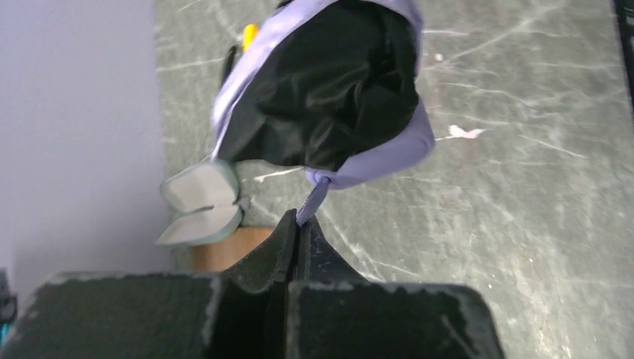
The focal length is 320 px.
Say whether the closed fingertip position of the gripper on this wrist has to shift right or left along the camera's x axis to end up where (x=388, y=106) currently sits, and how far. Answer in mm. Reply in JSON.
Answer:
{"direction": "right", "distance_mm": 32}

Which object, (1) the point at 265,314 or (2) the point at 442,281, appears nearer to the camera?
(1) the point at 265,314

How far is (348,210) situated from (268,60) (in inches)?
11.95

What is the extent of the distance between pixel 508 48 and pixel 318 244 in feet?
0.979

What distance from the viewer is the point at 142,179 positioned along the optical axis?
0.639 m

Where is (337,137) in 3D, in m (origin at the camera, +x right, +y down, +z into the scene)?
(0.008, -0.016, 0.118)

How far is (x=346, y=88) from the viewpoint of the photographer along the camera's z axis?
0.371 ft

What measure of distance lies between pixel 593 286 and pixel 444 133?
179 millimetres

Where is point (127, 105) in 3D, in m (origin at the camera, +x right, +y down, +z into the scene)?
(-0.374, -0.151, 0.635)

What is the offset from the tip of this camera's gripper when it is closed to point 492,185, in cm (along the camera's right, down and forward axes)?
(17.4, -1.3, 15.6)

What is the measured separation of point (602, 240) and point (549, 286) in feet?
0.186

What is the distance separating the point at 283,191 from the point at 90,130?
1.281 feet

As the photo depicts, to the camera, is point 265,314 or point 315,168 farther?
point 315,168

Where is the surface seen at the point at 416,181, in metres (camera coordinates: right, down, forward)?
(0.109, 0.000, 0.350)

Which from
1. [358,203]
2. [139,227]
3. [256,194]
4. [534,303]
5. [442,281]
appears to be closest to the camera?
[534,303]

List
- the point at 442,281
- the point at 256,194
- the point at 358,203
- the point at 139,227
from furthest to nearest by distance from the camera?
the point at 139,227 → the point at 256,194 → the point at 358,203 → the point at 442,281

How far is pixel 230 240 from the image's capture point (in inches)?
20.60

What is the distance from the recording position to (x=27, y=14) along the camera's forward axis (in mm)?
526

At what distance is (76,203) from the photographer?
546 mm

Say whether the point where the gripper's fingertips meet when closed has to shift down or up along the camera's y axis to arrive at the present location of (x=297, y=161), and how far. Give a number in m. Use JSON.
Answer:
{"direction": "up", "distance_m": 0.025}

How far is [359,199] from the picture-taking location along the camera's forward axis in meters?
0.392

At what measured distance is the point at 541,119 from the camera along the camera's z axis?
28.1cm

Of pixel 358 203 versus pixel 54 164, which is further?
pixel 54 164

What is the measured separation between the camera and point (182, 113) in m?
0.630

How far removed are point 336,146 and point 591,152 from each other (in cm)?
25.9

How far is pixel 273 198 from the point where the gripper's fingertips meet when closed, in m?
0.337

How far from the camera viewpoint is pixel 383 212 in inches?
14.72
